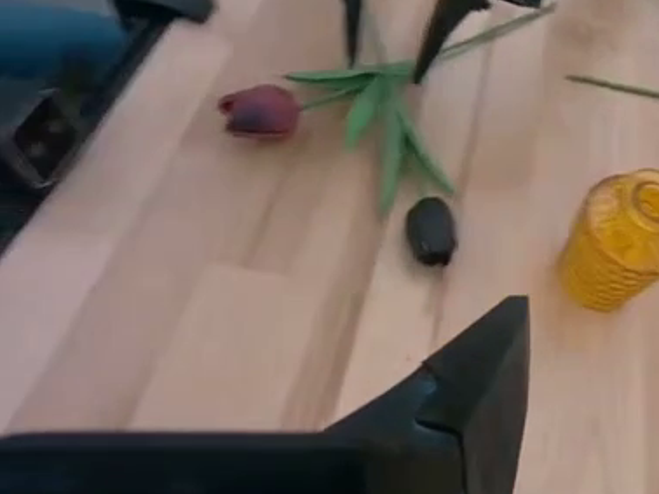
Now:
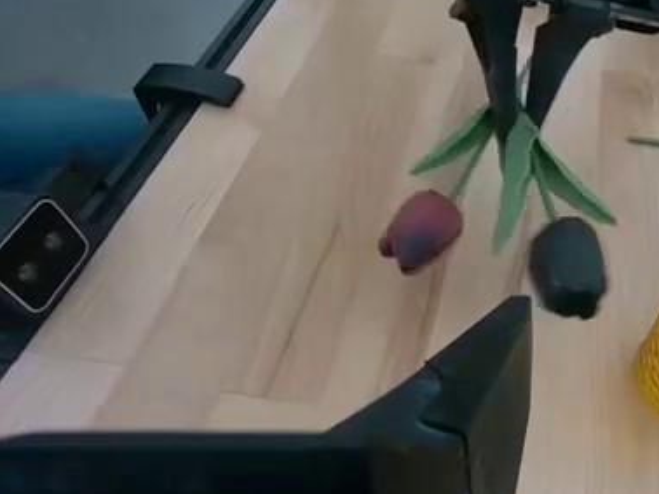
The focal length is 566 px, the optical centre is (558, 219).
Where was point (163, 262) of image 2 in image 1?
[149, 154]
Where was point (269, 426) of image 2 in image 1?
[248, 290]
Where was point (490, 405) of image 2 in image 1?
on the gripper
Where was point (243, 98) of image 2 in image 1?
[216, 15]
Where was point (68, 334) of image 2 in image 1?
[70, 208]
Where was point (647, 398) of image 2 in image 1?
[566, 287]
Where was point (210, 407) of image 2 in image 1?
[197, 273]
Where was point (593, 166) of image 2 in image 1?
[535, 97]
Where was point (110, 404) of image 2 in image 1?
[112, 265]
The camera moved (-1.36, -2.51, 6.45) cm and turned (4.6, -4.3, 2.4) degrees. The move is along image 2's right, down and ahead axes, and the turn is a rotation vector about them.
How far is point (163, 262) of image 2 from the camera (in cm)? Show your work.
Match in image 1: (149, 154)
Lens distortion: small
Corrected for the turn = (149, 154) rotated by (-4.6, 4.3, -2.4) degrees = (211, 217)
Shift in x = 211 − 163 = 48 px
Pixels from centre = 211 − 558 = -347 px
Depth = (focal length × move right − pixels from centre × move ahead) / shift = (566 × (-1.36) − (-347) × 6.45) / 48 = (-769.76 − (-2238.15)) / 48 = 1468.39 / 48 = 30.6 cm
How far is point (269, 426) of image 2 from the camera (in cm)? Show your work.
Match in image 1: (248, 290)
Lens distortion: small
Corrected for the turn = (248, 290) rotated by (-4.6, 4.3, -2.4) degrees = (301, 345)
Shift in y = 345 − 426 = -81 px
Pixels from centre = 345 − 219 = 126 px
Depth = (focal length × move down − pixels from centre × move ahead) / shift = (566 × (-2.51) − 126 × 6.45) / (-81) = (-1420.66 − 812.7) / (-81) = -2233.36 / (-81) = 27.6 cm
